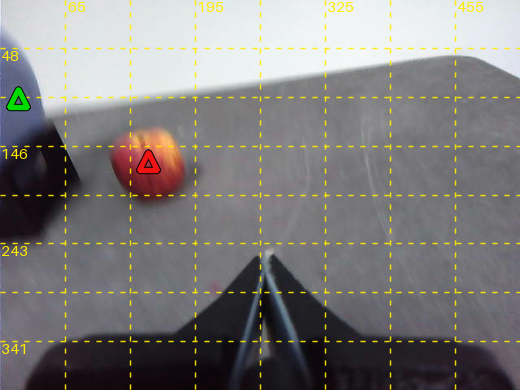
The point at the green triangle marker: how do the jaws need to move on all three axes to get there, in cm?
26.4 left, 2.6 up, 28.8 forward

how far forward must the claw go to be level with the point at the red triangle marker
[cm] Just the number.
25.9

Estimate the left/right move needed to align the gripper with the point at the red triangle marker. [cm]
12.4 left

